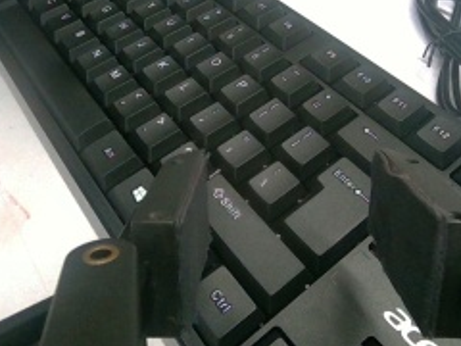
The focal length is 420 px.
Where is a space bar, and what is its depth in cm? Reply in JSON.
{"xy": [81, 120], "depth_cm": 16.8}
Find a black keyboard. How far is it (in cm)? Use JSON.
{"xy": [164, 62], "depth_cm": 18.3}
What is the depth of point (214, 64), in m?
0.179
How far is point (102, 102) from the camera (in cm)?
17.7
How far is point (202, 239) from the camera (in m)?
0.092
